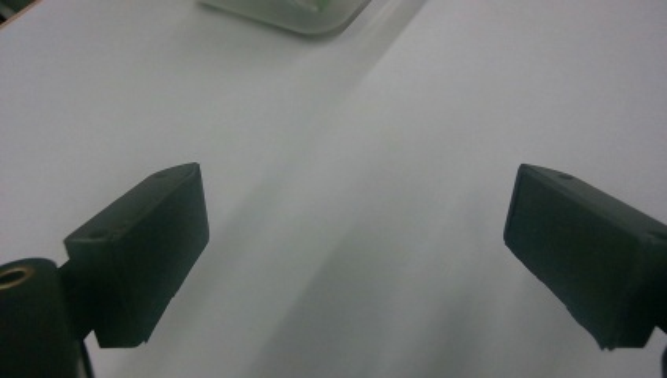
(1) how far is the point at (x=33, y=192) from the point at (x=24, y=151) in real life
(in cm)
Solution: 3.8 centimetres.
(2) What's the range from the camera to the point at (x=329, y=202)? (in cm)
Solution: 14.3 centimetres.
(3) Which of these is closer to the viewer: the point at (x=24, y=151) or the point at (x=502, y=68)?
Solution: The point at (x=502, y=68).
